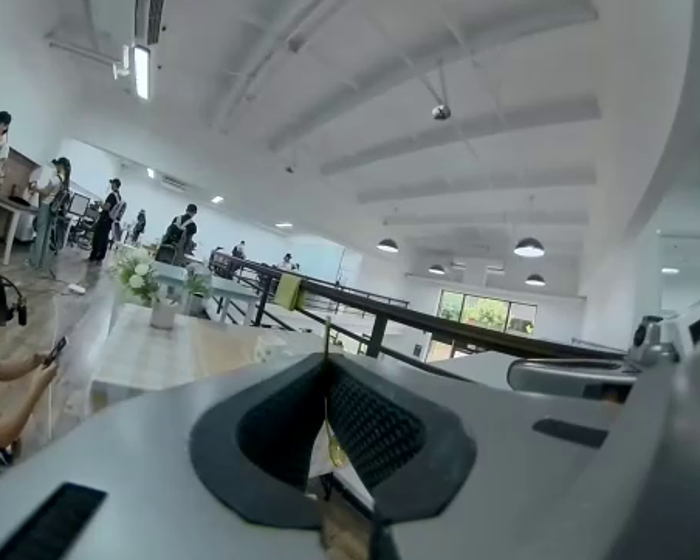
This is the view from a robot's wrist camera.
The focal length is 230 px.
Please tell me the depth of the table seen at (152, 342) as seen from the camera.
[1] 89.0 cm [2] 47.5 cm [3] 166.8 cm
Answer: [2] 47.5 cm
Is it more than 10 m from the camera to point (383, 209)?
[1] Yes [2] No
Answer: [2] No
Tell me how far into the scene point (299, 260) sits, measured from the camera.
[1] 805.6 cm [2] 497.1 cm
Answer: [2] 497.1 cm
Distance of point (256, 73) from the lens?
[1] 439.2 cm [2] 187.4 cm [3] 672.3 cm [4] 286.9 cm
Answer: [2] 187.4 cm
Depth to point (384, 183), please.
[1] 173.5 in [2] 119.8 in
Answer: [1] 173.5 in
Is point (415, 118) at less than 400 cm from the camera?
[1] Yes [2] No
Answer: [1] Yes
